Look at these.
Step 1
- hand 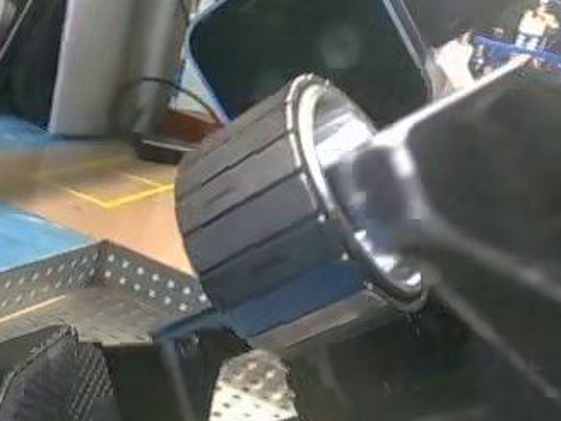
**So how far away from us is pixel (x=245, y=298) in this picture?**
roughly 88 millimetres

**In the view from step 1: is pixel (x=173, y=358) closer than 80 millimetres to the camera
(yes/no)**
no

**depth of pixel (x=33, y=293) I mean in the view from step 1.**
roughly 458 millimetres

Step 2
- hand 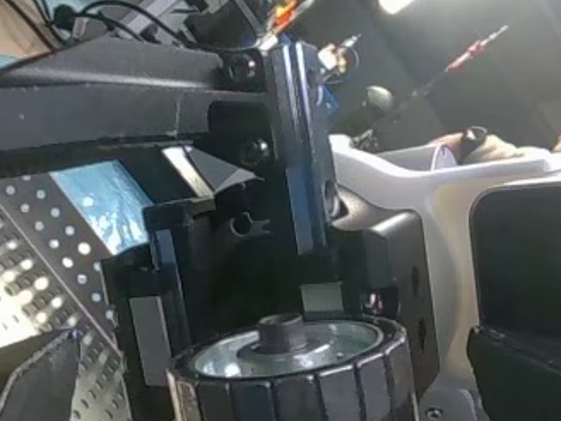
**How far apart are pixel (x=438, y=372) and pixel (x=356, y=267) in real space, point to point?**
roughly 45 millimetres

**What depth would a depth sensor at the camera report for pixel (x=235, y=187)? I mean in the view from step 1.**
roughly 90 millimetres

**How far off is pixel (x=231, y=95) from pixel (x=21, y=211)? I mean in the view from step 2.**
roughly 328 millimetres

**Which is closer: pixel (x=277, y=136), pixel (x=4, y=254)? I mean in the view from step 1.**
pixel (x=277, y=136)

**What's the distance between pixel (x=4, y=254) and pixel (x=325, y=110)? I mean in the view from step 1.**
roughly 487 millimetres

